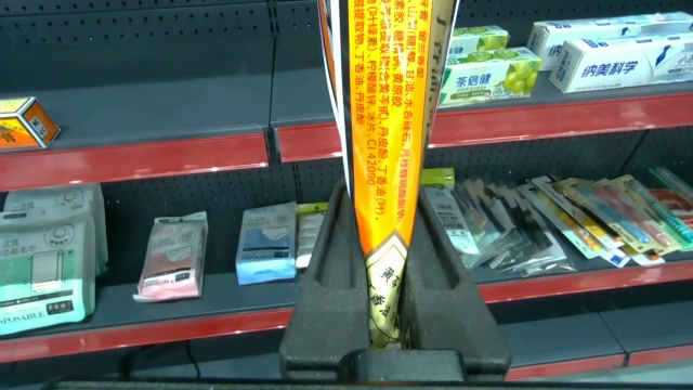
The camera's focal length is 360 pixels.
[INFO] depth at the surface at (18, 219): 74.6 cm
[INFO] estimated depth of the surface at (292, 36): 62.5 cm
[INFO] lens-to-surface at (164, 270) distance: 74.5 cm
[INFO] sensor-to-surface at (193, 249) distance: 77.5 cm
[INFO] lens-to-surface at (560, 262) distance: 73.6 cm
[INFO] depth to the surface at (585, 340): 100.9 cm
